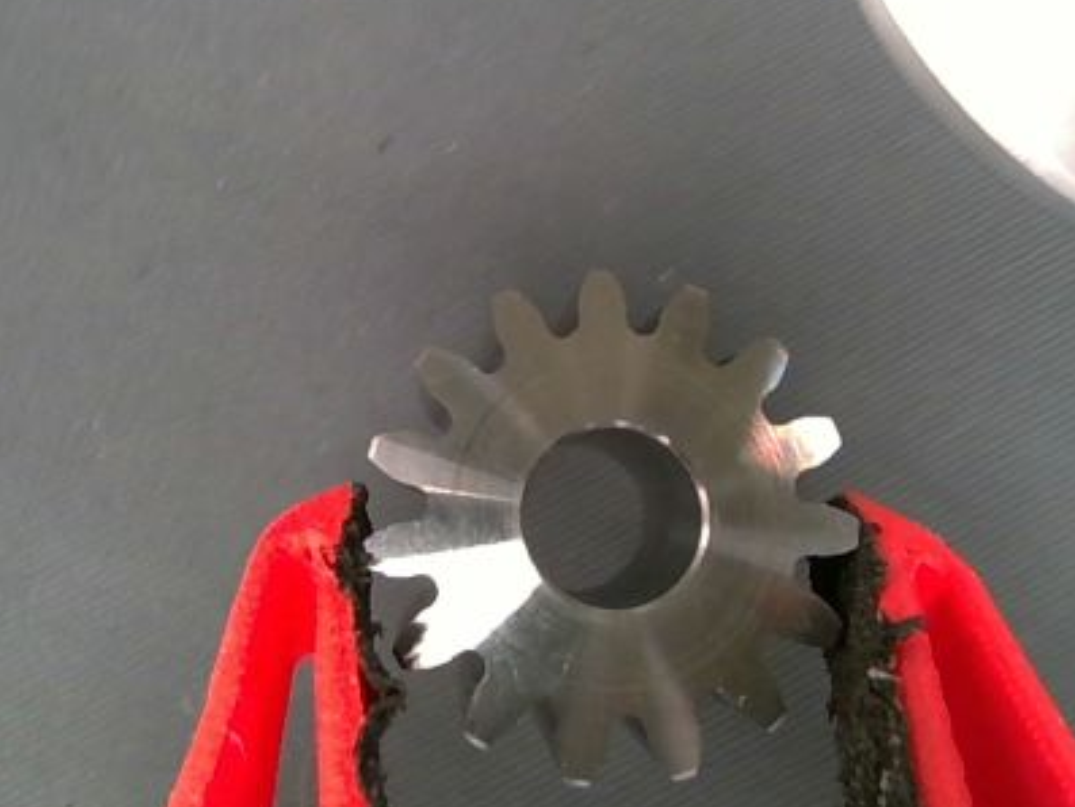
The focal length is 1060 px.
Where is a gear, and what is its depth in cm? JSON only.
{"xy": [591, 667], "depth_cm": 8.7}
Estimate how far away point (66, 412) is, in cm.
13.7
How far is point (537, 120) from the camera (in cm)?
14.2
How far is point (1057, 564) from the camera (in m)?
0.135
